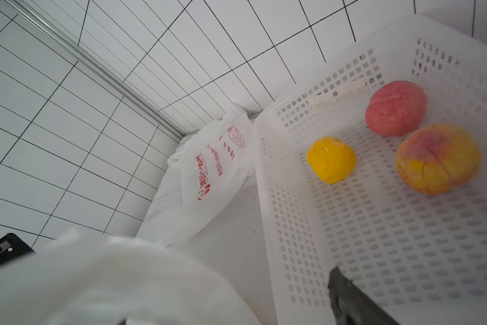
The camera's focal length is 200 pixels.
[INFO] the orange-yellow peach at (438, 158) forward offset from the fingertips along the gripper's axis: 133 mm
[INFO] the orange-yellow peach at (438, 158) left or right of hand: right
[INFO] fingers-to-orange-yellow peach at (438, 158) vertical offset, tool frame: 5 mm up
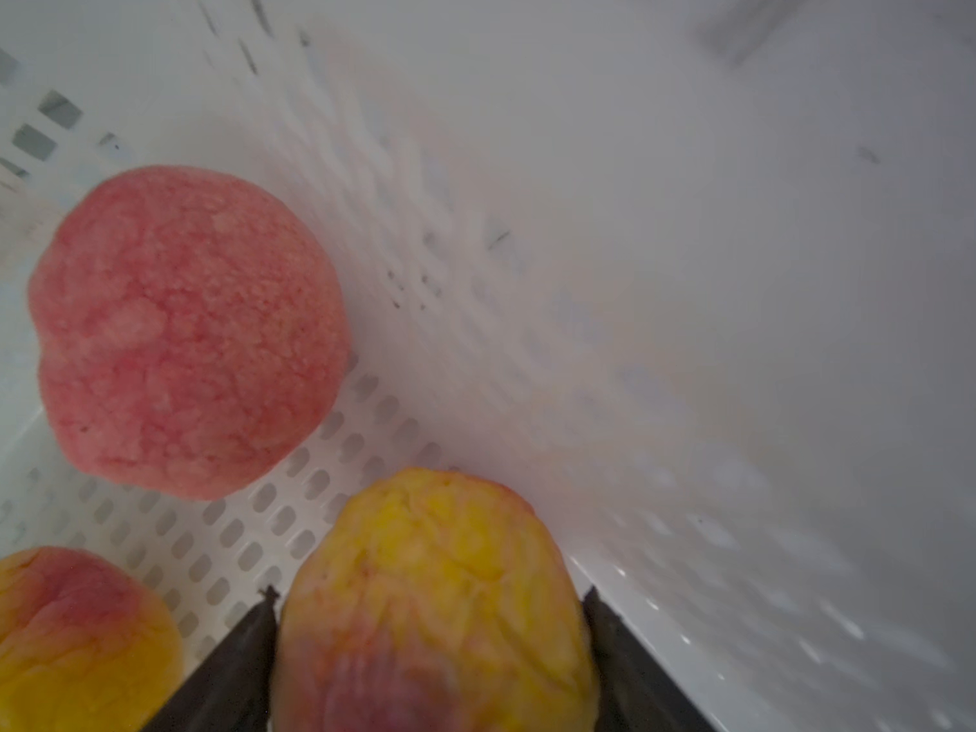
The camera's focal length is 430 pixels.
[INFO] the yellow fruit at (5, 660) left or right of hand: left
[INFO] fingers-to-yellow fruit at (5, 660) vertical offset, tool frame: 12 mm down
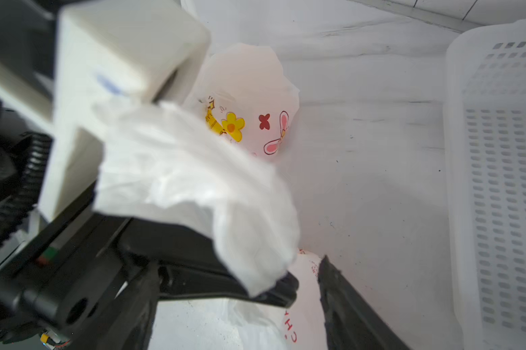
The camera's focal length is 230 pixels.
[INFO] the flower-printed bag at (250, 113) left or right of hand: right
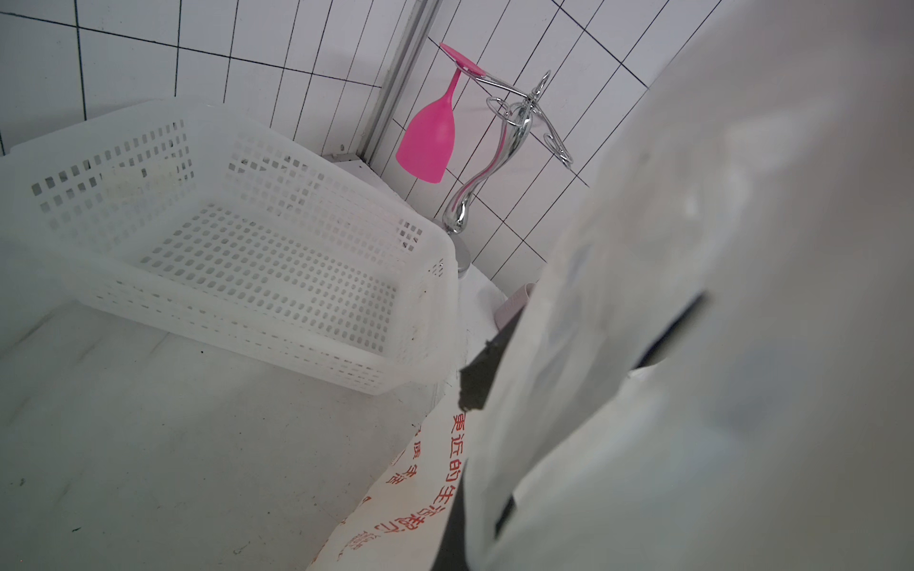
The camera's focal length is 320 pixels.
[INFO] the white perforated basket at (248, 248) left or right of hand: left
